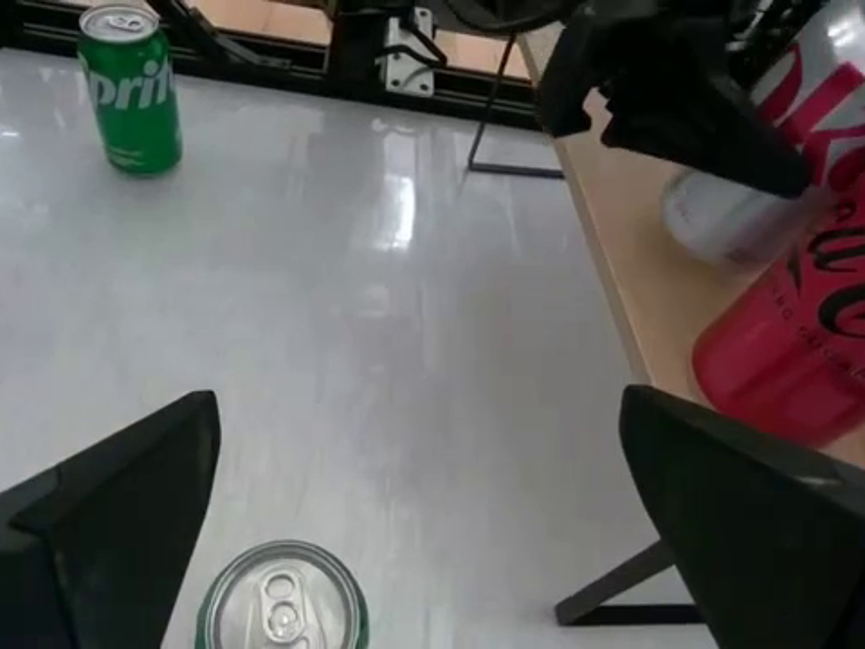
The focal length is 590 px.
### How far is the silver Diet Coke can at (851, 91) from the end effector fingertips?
approx 0.218 meters

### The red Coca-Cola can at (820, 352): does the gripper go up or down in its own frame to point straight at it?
For pointing at the red Coca-Cola can at (820, 352), the required vertical shift in the gripper frame is down.

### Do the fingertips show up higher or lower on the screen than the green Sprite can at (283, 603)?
The fingertips are higher in the image.

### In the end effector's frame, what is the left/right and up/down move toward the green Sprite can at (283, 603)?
Shift it 0.041 meters to the left and 0.113 meters down.

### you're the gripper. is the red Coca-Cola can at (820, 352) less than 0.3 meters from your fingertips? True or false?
true

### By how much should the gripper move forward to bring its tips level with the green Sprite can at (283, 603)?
Roughly 0.068 meters ahead of the tips.

